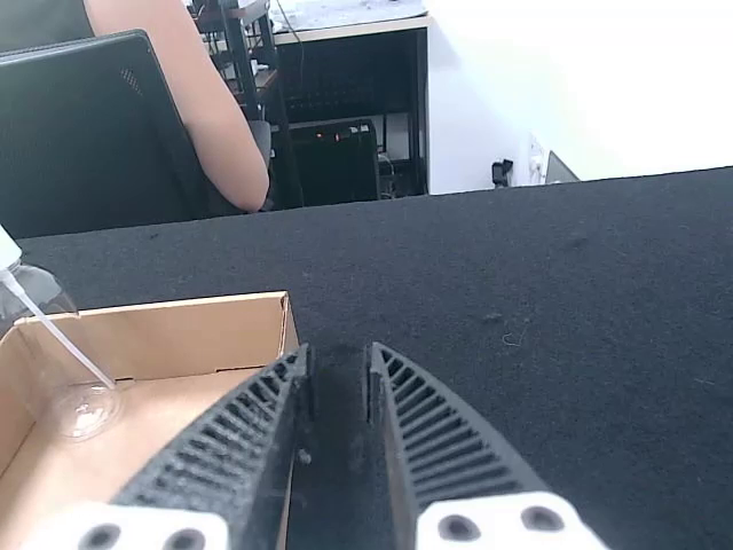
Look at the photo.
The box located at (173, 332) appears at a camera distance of 27.0 cm.
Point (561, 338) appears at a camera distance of 27.1 cm.
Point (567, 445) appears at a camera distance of 22.6 cm.
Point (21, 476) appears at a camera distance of 25.7 cm.
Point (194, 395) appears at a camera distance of 27.9 cm.
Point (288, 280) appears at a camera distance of 34.8 cm.
